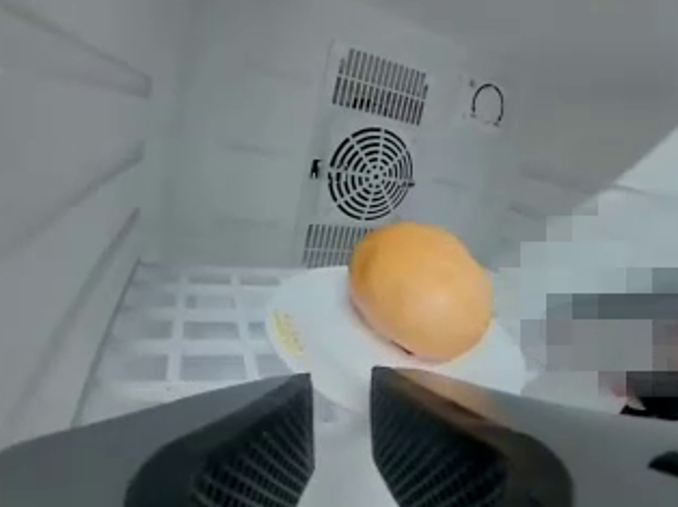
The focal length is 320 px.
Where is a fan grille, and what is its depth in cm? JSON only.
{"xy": [370, 167], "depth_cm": 26.5}
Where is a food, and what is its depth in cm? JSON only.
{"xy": [417, 285], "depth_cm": 15.1}
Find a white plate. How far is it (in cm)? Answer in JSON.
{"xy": [316, 331], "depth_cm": 17.4}
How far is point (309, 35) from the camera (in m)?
0.230
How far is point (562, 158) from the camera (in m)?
0.283
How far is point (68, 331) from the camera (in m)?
0.088
